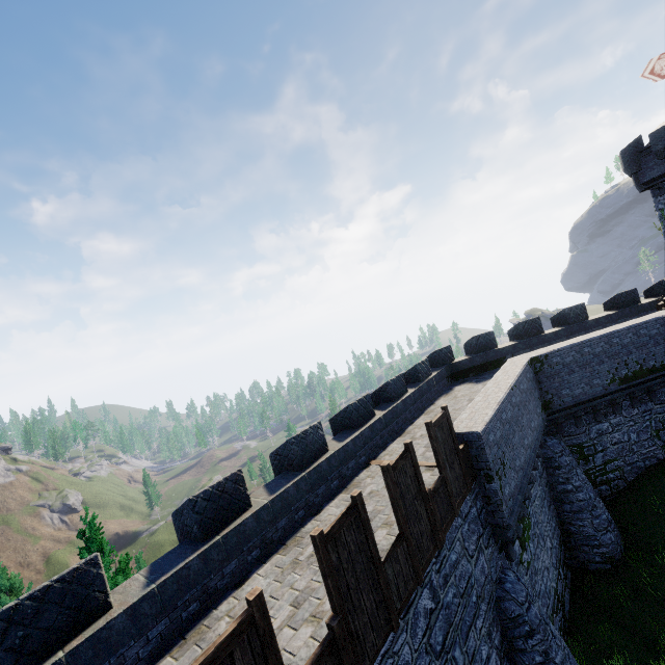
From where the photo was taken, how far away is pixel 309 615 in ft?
18.7

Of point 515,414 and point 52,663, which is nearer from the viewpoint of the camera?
point 52,663

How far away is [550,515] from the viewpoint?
1345 cm

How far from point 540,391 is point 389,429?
7.55 metres

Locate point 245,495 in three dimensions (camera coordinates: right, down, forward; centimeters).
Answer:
(-207, 388, 793)

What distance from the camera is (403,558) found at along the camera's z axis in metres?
5.75

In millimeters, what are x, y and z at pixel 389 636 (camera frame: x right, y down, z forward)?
(872, 4677, 5117)

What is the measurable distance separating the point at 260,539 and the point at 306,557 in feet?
3.84

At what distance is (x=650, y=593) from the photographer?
38.5 ft

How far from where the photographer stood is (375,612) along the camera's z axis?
16.3 ft

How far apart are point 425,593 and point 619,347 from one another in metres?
15.2

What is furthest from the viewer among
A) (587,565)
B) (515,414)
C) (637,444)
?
(637,444)

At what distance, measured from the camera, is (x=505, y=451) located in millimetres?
9664

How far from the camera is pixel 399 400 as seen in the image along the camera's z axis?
45.4 ft

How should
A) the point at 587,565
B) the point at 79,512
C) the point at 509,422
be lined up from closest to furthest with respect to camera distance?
the point at 509,422 < the point at 587,565 < the point at 79,512

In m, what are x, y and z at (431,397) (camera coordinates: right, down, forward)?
(4.79, 3.13, 16.05)

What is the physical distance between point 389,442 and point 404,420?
1558 millimetres

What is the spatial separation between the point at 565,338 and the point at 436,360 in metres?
7.92

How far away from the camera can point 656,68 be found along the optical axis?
19.8 meters

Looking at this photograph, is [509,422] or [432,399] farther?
[432,399]

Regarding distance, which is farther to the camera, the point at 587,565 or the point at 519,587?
the point at 587,565

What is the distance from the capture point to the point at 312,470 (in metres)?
9.27

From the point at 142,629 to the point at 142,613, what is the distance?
23 centimetres
